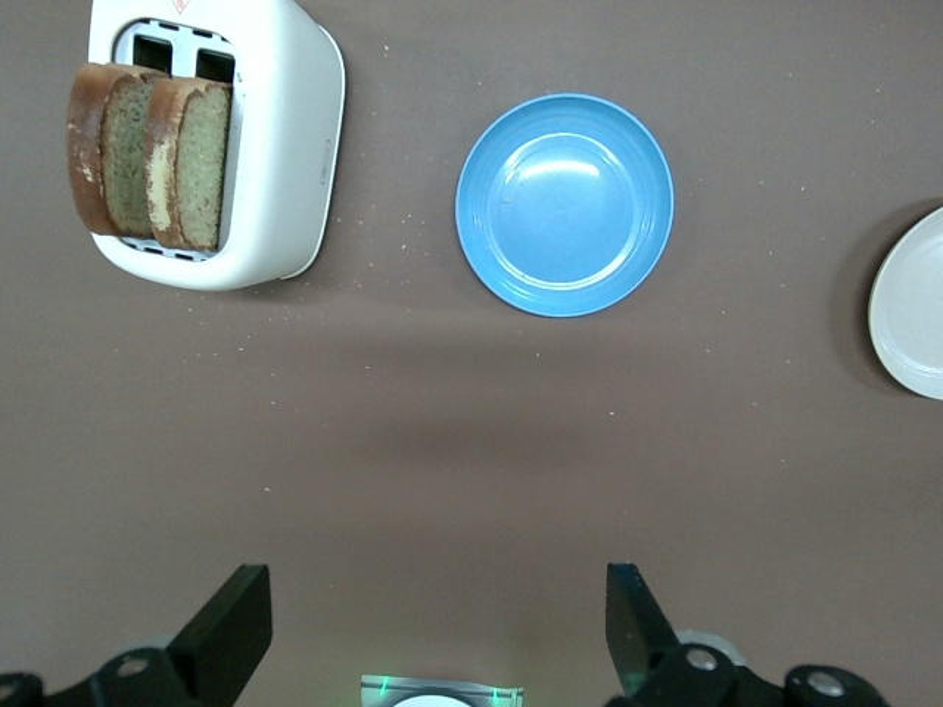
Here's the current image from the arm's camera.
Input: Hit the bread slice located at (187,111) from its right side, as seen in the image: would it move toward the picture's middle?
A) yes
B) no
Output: B
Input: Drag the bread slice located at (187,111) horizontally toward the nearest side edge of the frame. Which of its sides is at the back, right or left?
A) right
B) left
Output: A
